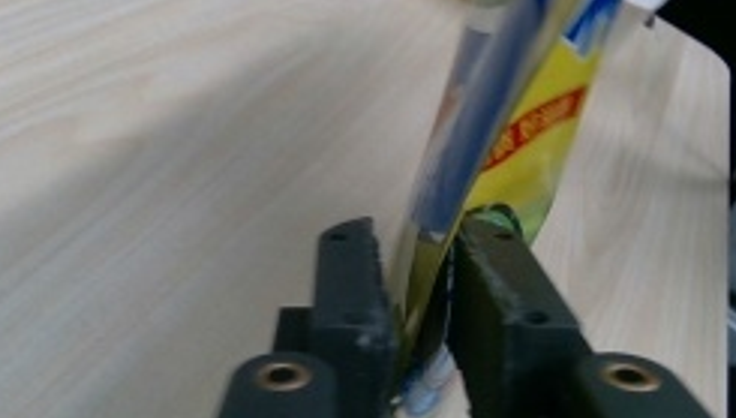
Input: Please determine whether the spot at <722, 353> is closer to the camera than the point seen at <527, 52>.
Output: no
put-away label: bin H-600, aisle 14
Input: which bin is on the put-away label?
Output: The bin on the label is H-600.
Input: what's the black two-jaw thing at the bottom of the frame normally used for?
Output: It's a gripper, used for grasping and holding objects.
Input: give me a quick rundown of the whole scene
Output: A pale wood-grain surface fills most of the view, with a dark area past its edge on the right. Two dark jaws come in from the bottom, around some colourful printed packaging. The image is fairly blurry.
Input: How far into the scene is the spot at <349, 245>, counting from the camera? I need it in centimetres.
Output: About 10.5 cm.
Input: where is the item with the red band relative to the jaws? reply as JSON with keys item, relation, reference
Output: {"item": "yellow and blue packaging", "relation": "between", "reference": "black gripper jaws"}
